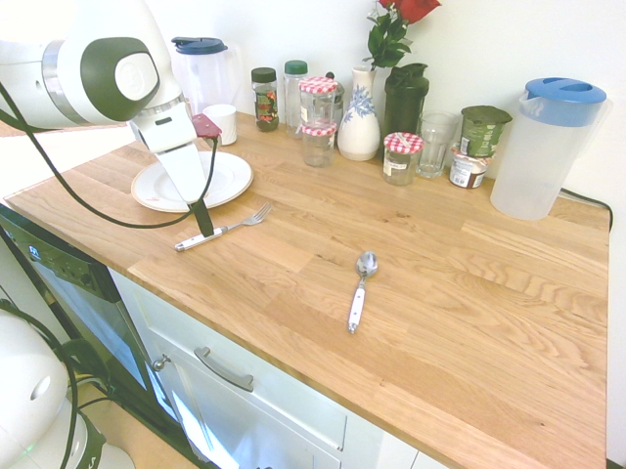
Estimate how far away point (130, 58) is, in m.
0.417
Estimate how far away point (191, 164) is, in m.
0.513
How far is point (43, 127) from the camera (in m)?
0.452
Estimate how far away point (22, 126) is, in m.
0.448
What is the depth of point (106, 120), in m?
0.436
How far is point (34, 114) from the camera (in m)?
0.429
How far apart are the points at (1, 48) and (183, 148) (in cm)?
20.6
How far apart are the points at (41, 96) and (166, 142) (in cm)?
13.4
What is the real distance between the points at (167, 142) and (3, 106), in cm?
16.9
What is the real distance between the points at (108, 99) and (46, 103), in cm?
7.1
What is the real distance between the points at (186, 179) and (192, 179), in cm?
0.8
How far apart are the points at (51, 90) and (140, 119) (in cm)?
11.5
